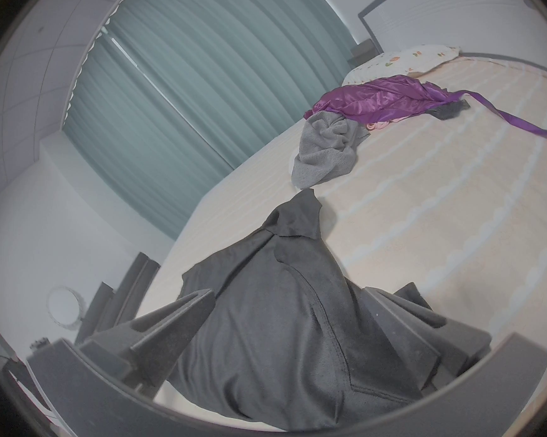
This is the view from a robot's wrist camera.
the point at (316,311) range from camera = 17 cm
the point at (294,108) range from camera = 128 cm
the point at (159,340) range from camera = 5 cm
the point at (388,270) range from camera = 15 cm
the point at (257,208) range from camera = 49 cm
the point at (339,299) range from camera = 16 cm
